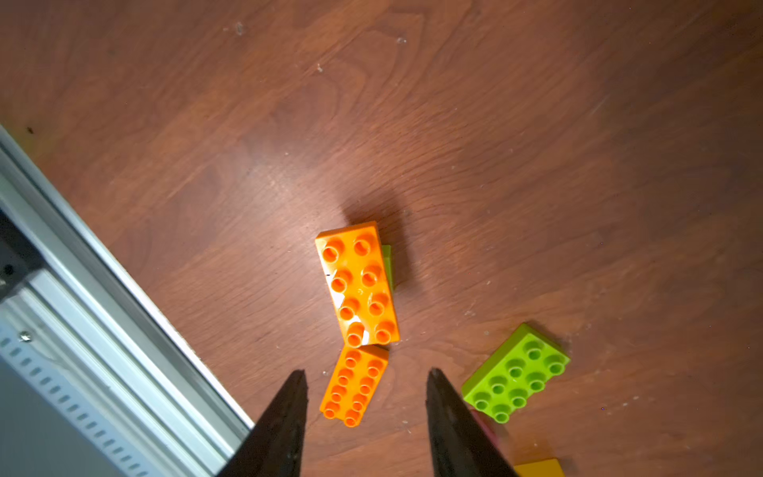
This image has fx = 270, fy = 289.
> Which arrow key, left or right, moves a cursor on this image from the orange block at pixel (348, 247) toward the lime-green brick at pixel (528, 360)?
Right.
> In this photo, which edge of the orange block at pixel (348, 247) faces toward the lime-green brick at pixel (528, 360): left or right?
Right.
